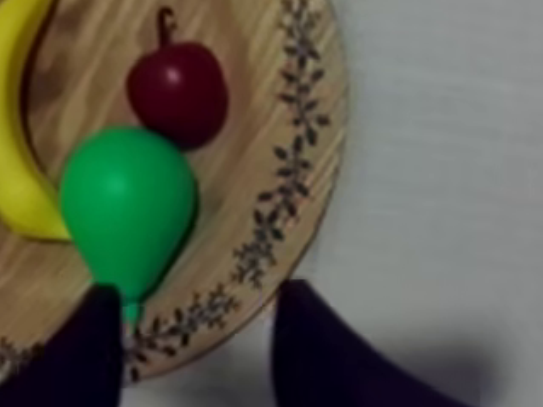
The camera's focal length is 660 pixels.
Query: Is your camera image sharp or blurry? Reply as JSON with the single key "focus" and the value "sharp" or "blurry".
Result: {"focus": "blurry"}
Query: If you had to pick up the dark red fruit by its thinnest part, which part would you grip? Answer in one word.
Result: Stem
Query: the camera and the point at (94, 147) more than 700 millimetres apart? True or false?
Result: False.
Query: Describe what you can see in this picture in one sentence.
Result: A round wooden plate with a dark leafy border sits on a pale surface, holding a yellow banana-like item, a dark red fruit with a stem and a smooth green teardrop-shaped object, with the dark, blurry gripper fingers at the bottom.
